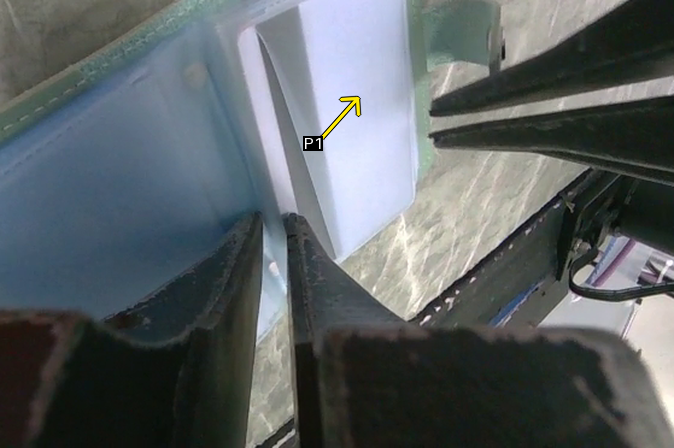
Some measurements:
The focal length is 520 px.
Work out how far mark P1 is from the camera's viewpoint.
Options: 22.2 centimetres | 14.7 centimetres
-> 14.7 centimetres
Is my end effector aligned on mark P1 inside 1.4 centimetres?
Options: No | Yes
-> No
